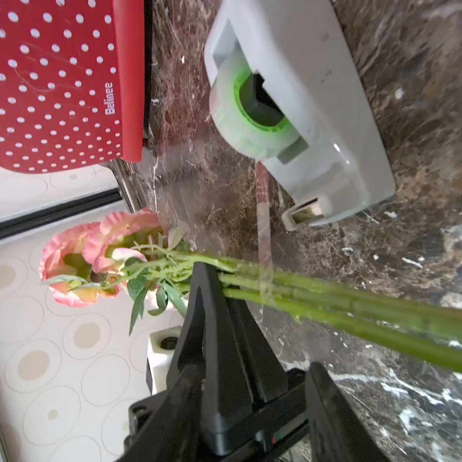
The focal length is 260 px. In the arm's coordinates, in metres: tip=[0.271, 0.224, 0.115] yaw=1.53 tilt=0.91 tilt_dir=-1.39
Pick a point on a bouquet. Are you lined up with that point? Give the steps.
Bouquet: at (133, 255)
Going straight down, the gripper lands at: (399, 251)
Gap right in the picture ≈ -0.147 m
Gap up in the picture ≈ -0.043 m
Picture right, in the arm's axes = (cos(yaw), sin(yaw)) = (cos(1.53), sin(1.53)) = (0.041, 0.999)
Picture up, in the arm's axes = (-sin(yaw), cos(yaw)) = (-0.999, 0.041)
Move = gap right × picture right + gap up × picture up = -0.147 × (0.041, 0.999) + (-0.043) × (-0.999, 0.041) = (0.037, -0.149) m
Goal = tip + move = (0.271, 0.224) + (0.037, -0.149) = (0.308, 0.075) m
Length of the move = √(0.037² + (-0.149)²) = 0.154 m
Lined up (within 0.02 m)? 0.154 ≥ 0.02, so no
